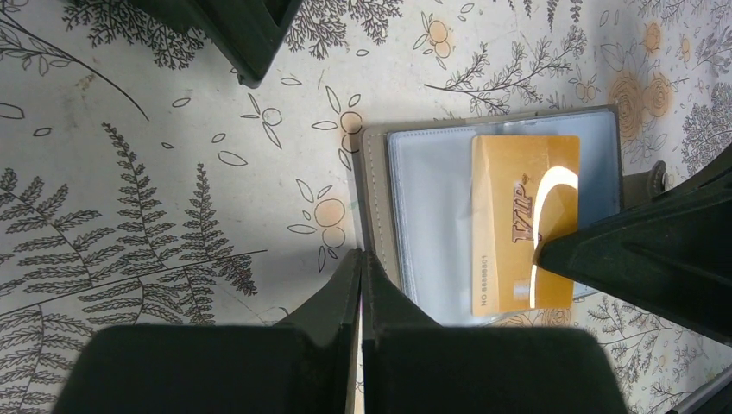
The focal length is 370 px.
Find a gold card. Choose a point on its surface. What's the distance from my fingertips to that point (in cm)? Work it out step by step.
Where the fingertips would meet: pixel (362, 257), depth ~ 14.9 cm
Gold card: pixel (525, 164), depth ~ 17.4 cm
Ahead = object depth - fingertip depth = 17.4 - 14.9 = 2.5 cm
Right of the fingertips ~ 7.6 cm
Down from the fingertips ~ -4.1 cm
Straight-line distance = sqrt(ahead**2 + right**2 + down**2) = sqrt(2.5**2 + 7.6**2 + (-4.1)**2) = 9.0 cm
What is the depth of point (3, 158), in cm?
10.0
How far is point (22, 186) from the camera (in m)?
0.102
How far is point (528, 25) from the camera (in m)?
0.191
